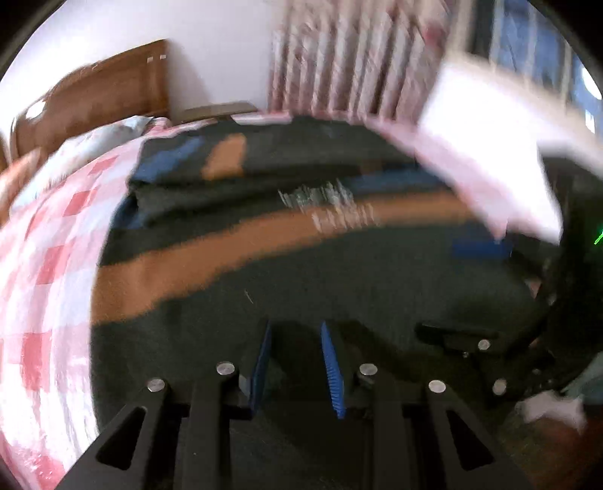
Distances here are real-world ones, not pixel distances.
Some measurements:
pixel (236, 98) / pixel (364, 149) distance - 62 in
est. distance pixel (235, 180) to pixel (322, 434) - 8 in
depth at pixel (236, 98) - 52 in
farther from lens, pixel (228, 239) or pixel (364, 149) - Pixel (364, 149)
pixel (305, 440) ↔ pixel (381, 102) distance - 30 in
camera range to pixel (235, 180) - 7 in
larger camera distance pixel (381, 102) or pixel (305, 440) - Pixel (381, 102)
